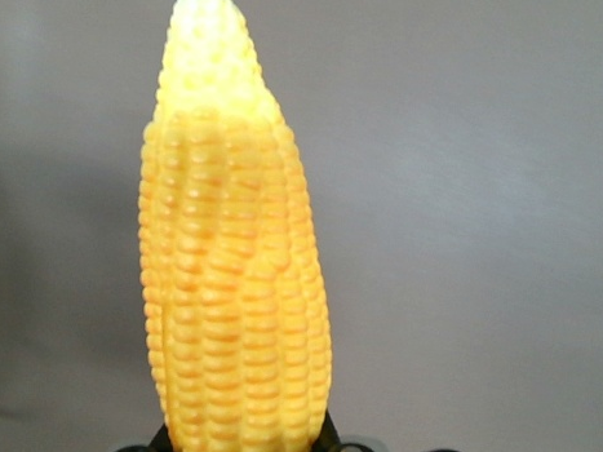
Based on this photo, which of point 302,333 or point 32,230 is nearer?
point 302,333

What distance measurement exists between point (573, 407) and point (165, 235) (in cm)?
37.1

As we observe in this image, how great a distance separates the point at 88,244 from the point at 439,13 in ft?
0.97

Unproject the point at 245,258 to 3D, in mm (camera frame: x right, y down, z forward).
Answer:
(-13, 7, 113)

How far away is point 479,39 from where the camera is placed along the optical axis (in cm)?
34.5

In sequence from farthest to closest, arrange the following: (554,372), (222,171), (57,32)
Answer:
(554,372)
(57,32)
(222,171)

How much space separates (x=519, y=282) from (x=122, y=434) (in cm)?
31.7

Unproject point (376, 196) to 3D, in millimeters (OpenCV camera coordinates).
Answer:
(53, -21, 356)

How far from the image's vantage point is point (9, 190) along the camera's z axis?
357 mm

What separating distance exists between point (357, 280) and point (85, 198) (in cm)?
20.5

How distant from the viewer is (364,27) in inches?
13.56

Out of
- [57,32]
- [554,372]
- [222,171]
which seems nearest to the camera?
[222,171]

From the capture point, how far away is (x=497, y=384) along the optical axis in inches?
14.56

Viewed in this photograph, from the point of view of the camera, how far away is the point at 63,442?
0.38 m

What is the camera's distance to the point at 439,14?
1.127ft

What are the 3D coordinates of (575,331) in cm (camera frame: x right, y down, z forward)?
(19.9, 7.7, 36.6)

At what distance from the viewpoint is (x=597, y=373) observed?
0.37 meters

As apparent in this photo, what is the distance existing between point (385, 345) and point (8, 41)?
347mm

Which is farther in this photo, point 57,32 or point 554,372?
point 554,372

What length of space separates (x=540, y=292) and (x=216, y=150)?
1.059 ft

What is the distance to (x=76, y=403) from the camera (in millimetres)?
373

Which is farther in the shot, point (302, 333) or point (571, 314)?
point (571, 314)

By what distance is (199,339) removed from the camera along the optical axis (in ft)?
0.37
